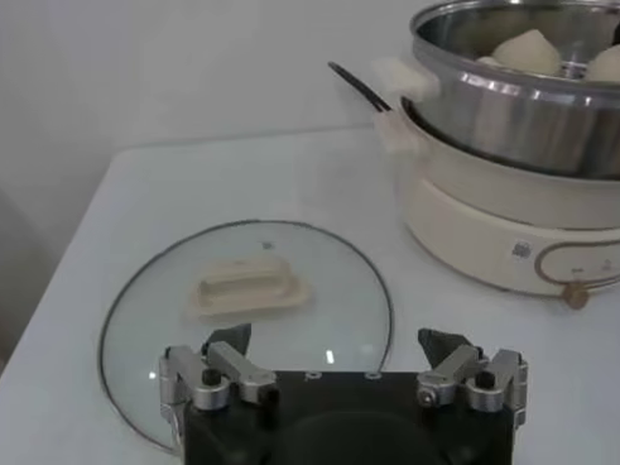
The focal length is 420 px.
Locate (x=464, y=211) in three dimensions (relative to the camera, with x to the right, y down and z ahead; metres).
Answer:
(0.145, -0.019, 0.392)

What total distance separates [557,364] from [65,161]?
70.9cm

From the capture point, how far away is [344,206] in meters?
0.54

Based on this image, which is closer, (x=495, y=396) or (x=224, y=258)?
(x=495, y=396)

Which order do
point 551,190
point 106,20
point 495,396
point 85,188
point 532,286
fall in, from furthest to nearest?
point 85,188, point 106,20, point 532,286, point 551,190, point 495,396

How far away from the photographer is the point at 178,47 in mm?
588

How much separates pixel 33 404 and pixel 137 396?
8.5 centimetres

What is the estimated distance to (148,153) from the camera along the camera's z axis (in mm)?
653

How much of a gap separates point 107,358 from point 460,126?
1.197 ft

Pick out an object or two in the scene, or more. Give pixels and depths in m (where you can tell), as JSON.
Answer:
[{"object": "steamer", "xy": [565, 108], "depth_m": 0.299}, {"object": "glass lid", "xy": [249, 291]}]

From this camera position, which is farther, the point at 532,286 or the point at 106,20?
the point at 106,20

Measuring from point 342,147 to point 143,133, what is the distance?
0.31 meters

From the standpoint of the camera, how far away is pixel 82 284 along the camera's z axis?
1.442 ft

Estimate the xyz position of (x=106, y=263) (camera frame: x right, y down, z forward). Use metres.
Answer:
(-0.227, 0.035, 0.465)

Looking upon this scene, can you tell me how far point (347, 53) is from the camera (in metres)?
0.63

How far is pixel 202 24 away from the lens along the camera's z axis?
57.6 centimetres

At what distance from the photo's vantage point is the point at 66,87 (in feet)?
1.95

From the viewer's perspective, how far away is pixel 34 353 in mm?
374
